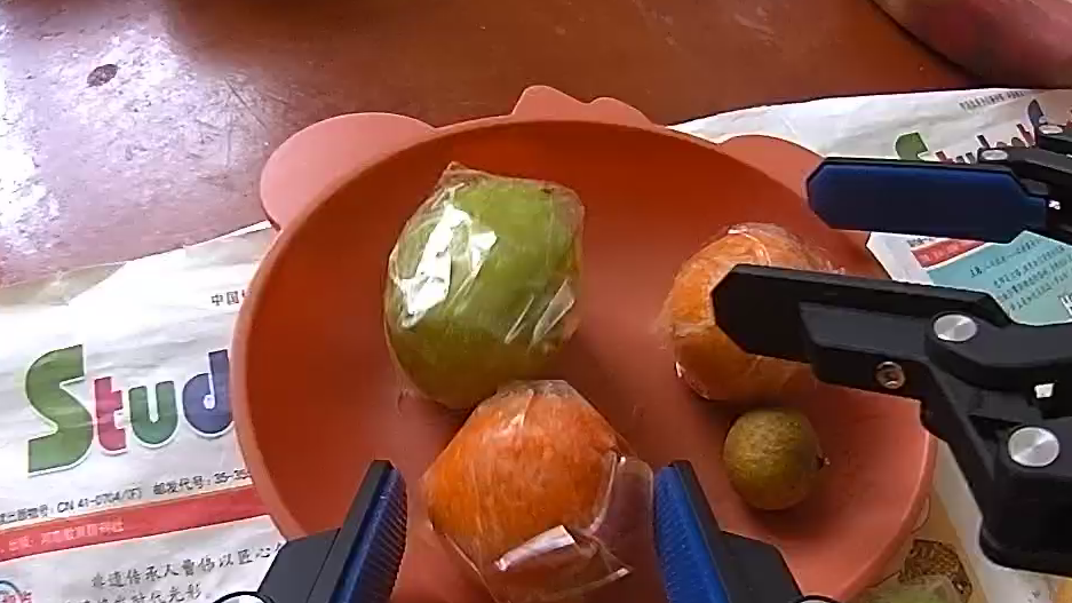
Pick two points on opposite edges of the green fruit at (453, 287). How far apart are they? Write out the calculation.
Physical span ~ 3.7 cm
Edges: (387, 279), (574, 302)
Span in pixels = sqrt((574 - 387)**2 + (302 - 279)**2) = 188 px
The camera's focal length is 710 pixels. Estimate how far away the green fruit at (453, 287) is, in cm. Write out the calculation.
Distance from the camera = focal length * physical span / span in pixels = 710 * 3.7 / 188 = 14.0 cm
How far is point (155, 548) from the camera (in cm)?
12.9
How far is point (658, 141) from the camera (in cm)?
18.2
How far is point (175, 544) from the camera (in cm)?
13.1
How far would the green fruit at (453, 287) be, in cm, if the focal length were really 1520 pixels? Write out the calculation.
Distance from the camera = focal length * physical span / span in pixels = 1520 * 3.7 / 188 = 29.9 cm
